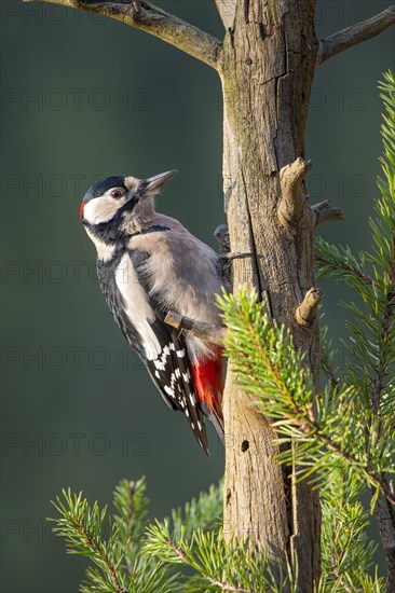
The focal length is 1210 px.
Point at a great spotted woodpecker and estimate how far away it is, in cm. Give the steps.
Pixel: (155, 289)
Endpoints: (114, 177), (207, 453)
Size in the image = sqrt((207 - 114)^2 + (453 - 177)^2) = 291 px
Physical size: about 21.2 cm
Distance from the camera = focal length * physical size / size in the image = 1210 * 21.2 / 291 = 88.2 cm
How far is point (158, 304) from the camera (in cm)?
86.3
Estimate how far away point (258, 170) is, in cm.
63.8
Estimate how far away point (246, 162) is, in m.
0.640
